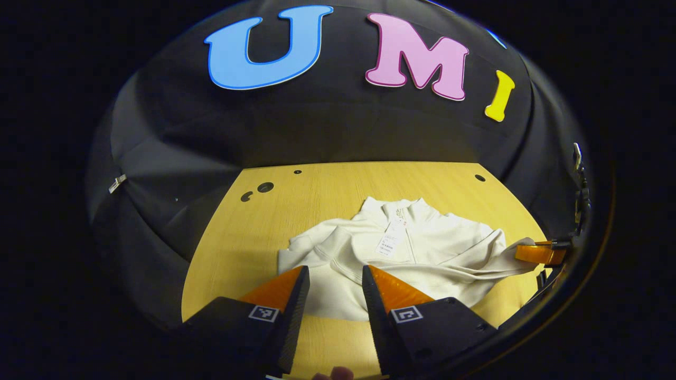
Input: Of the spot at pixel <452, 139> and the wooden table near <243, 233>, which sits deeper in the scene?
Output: The spot at pixel <452, 139>, by depth.
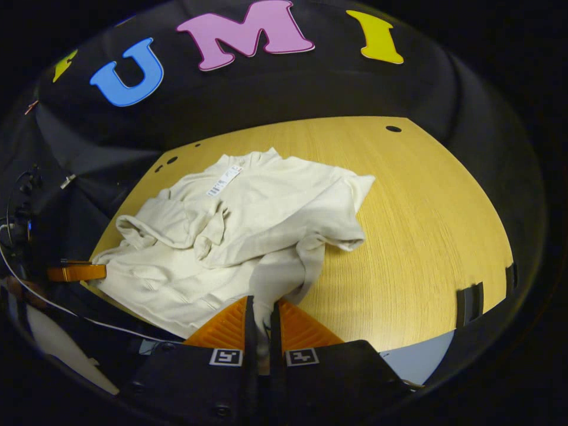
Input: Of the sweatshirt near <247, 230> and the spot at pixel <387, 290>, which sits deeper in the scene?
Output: The sweatshirt near <247, 230>, by depth.
